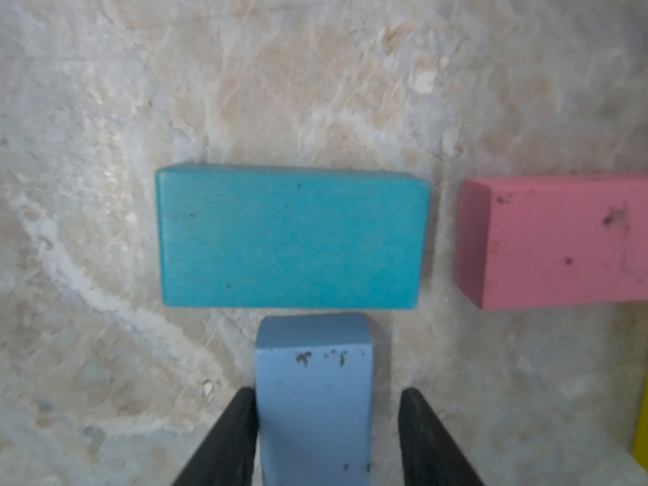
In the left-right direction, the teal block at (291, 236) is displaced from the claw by 0.01 metres to the left.
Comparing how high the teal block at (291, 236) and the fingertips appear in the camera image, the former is higher.
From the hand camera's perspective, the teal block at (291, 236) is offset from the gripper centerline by 0.05 metres up.
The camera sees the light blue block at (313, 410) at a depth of 0.09 metres.
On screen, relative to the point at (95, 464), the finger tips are higher.
